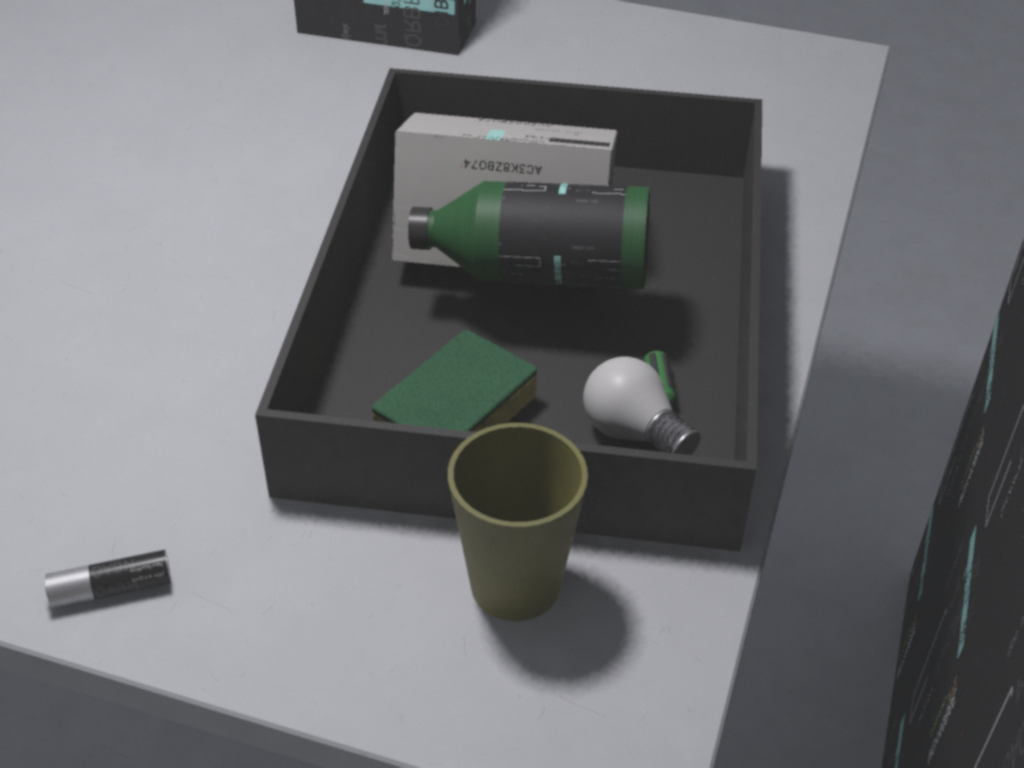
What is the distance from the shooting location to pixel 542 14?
1326 mm

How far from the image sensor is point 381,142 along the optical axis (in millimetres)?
1082

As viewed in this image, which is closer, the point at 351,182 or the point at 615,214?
the point at 615,214

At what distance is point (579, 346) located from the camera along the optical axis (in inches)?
38.56

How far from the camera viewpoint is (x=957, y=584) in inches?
50.36

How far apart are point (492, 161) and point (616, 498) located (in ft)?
0.91

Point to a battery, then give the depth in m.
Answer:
[107, 578], 0.807 m

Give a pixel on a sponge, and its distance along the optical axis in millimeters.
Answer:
[461, 388], 901 millimeters

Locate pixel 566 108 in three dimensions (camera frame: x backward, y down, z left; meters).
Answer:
(-1.107, -0.222, -0.044)

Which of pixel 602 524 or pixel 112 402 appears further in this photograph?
pixel 112 402

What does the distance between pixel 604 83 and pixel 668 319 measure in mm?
327

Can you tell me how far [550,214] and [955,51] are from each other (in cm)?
206.2

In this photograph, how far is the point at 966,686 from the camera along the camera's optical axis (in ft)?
3.55

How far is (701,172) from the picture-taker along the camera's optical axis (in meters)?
1.13

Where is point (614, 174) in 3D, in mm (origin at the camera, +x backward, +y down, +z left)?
(-1131, -173, -85)

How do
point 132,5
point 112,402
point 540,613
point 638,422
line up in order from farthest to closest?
1. point 132,5
2. point 112,402
3. point 638,422
4. point 540,613

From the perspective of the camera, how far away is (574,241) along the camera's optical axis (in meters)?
0.91

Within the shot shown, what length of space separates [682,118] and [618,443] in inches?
12.64

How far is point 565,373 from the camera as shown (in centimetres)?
95.9
